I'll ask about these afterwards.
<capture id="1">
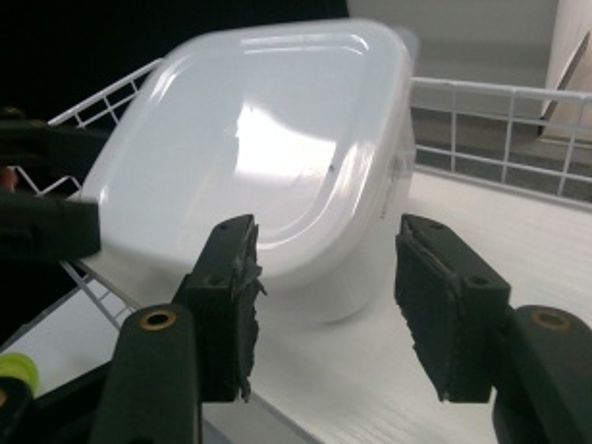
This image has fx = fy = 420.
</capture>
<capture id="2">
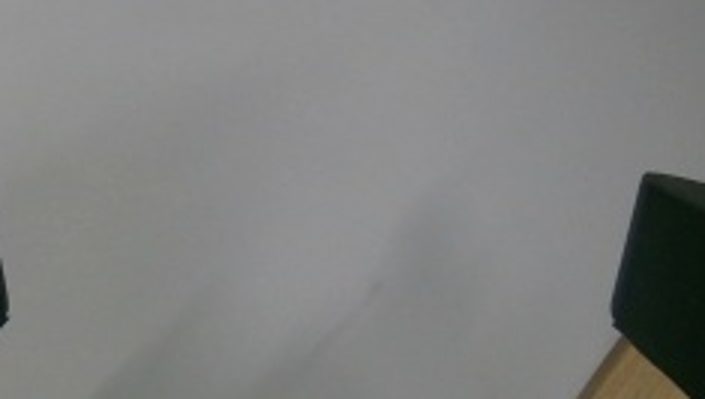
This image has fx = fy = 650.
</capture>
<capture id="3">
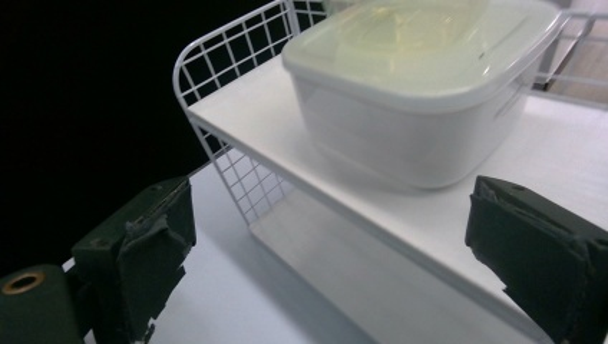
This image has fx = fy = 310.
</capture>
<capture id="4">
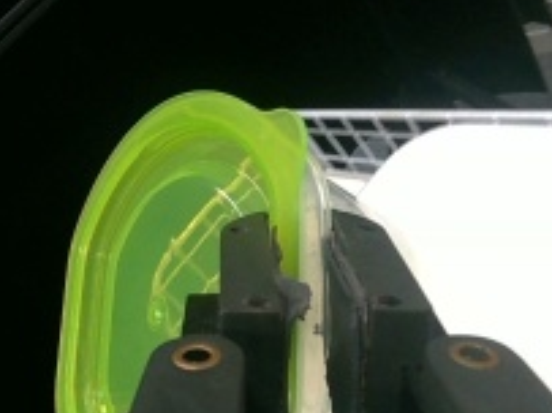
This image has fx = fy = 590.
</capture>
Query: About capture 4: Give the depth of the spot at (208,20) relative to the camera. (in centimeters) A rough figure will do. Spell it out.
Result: one hundred twenty-three centimetres
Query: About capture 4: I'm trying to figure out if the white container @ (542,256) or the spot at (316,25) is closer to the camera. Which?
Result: the white container @ (542,256)
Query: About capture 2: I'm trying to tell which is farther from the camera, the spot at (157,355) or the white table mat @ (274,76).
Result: the white table mat @ (274,76)
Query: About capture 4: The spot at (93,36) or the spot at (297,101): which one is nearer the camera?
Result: the spot at (93,36)
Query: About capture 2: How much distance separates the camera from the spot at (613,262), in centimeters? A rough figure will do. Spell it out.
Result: sixteen centimetres
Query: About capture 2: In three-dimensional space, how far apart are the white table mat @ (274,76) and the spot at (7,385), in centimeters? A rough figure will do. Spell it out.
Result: ten centimetres
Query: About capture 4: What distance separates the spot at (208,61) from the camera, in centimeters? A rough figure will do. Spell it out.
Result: one hundred twenty-five centimetres
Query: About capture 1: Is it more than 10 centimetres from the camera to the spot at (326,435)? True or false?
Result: true
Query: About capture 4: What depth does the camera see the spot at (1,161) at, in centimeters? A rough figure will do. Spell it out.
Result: one hundred seven centimetres
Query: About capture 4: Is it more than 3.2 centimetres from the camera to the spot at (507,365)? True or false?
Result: true
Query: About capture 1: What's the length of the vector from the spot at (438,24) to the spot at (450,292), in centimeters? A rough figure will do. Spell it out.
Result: one hundred seventy centimetres
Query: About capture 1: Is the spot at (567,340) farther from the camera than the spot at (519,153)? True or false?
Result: false
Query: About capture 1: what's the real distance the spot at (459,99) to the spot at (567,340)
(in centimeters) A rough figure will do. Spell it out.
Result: one hundred eighty-one centimetres
